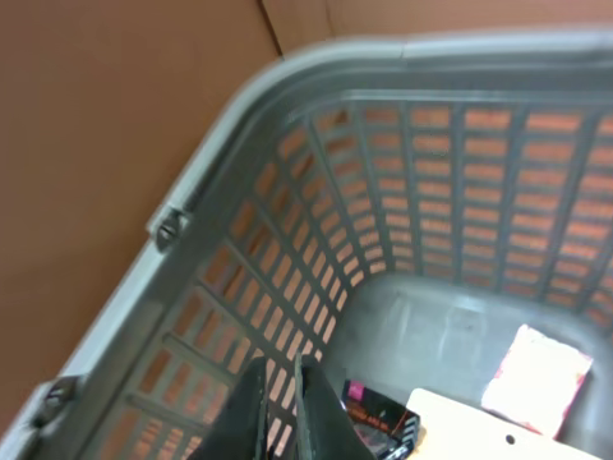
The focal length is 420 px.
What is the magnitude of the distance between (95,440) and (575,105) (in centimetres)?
30.2

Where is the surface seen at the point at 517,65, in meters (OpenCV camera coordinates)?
(0.111, -0.086, 0.222)

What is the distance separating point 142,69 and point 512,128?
0.324 metres

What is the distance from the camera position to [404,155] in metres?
0.307

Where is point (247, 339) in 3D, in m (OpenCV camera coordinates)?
(-0.043, 0.079, 0.297)

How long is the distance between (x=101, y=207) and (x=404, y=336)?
31.1cm

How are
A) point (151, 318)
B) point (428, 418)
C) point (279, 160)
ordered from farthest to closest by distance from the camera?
point (428, 418), point (279, 160), point (151, 318)

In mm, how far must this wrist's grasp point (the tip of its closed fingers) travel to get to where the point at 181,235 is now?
153

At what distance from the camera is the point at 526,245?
0.328 metres

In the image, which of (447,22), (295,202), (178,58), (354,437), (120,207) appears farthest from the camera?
(447,22)

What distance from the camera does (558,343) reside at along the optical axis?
0.335 metres

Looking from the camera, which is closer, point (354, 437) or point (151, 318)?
point (354, 437)

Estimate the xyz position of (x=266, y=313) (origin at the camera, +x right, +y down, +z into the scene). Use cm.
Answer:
(-3.1, 6.3, 31.2)

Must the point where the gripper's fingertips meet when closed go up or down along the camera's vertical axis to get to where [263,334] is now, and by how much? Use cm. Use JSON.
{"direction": "down", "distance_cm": 4.5}

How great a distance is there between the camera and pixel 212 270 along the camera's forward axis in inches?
10.02

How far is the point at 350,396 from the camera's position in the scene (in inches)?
15.12

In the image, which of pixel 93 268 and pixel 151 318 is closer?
pixel 151 318

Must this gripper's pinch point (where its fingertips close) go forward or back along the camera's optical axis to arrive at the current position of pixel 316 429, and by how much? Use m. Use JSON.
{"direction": "back", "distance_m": 0.033}

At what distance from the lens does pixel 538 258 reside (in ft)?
1.091

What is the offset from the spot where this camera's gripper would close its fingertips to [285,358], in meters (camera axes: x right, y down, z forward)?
(-0.012, 0.073, 0.250)

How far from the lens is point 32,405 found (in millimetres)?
182

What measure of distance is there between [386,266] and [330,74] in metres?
0.223

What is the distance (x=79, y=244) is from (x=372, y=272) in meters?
0.282

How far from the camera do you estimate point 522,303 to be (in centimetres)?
38.1

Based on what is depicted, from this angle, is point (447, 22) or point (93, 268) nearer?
point (93, 268)

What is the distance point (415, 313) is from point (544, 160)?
7.96 inches

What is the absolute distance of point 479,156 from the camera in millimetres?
281
